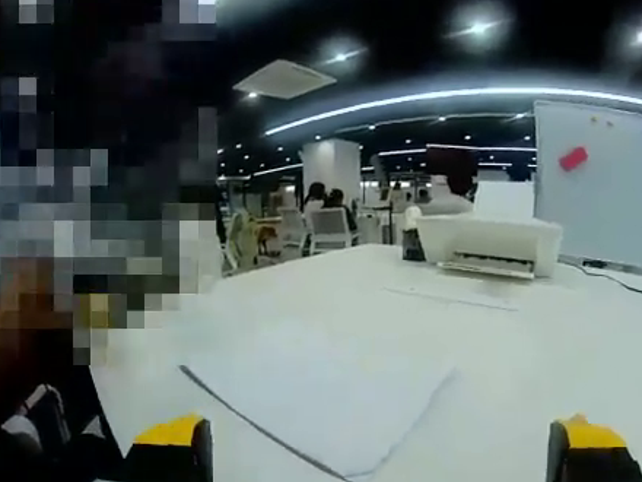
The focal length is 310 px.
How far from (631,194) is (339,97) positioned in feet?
12.65

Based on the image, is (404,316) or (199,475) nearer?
(199,475)

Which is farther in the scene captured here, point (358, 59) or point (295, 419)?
point (358, 59)

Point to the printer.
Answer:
(495, 243)

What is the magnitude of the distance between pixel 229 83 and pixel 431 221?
11.255ft

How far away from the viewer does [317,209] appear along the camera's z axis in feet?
10.83

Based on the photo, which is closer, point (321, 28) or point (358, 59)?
point (321, 28)

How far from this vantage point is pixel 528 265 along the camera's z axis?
2.313 feet

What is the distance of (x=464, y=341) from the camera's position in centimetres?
36.9

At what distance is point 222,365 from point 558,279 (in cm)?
79.2

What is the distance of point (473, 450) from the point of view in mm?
175

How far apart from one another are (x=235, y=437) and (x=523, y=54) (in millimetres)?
3809

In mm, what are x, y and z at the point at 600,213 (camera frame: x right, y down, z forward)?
(951, -142, 742)

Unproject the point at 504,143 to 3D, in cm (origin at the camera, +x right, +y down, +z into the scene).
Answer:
(317.7, -189.7, 466.9)

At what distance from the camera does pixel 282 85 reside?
11.038 ft

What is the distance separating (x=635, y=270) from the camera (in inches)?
25.70

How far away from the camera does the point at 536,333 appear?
1.164 feet

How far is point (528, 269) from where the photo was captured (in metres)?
0.70
